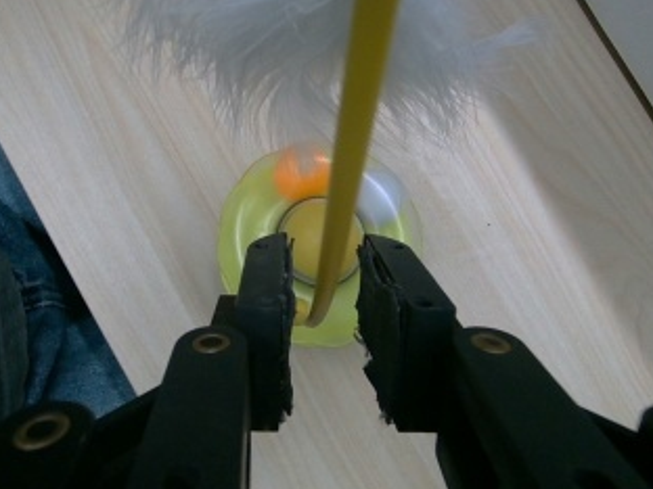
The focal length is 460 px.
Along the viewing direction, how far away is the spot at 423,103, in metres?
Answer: The estimated depth of the spot at 423,103 from the camera is 0.253 metres.
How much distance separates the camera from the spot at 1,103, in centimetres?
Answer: From where the picture was taken, the spot at 1,103 is about 22.3 centimetres away.
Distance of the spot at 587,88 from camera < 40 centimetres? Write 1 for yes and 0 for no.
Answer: 1
